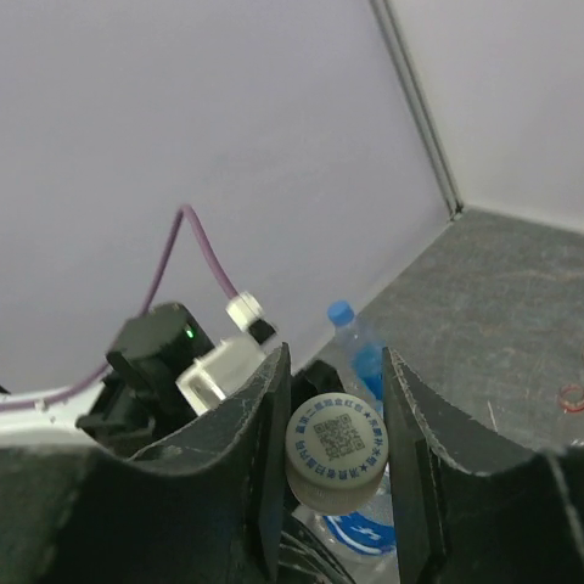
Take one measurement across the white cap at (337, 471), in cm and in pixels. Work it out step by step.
Real span: about 2.9 cm
Edges: (337, 393), (337, 514)
Span in pixels = 514 - 393 = 121 px
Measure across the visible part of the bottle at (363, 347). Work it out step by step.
Real span: about 5.3 cm
Edges: (348, 357), (379, 338)
Span in pixels = sqrt((379 - 348)^2 + (357 - 338)^2) = 36 px
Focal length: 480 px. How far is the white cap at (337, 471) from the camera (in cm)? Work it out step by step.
Distance from the camera = focal length * real span / span in pixels = 480 * 2.9 / 121 = 11.5 cm
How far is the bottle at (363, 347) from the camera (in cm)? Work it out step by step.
Distance from the camera = focal length * real span / span in pixels = 480 * 5.3 / 36 = 70.7 cm
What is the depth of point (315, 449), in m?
0.12
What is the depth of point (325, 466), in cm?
11.2
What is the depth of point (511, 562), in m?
0.04
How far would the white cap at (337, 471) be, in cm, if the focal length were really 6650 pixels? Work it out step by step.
Distance from the camera = focal length * real span / span in pixels = 6650 * 2.9 / 121 = 159.4 cm
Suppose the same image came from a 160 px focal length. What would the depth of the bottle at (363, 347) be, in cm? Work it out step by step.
Distance from the camera = focal length * real span / span in pixels = 160 * 5.3 / 36 = 23.6 cm
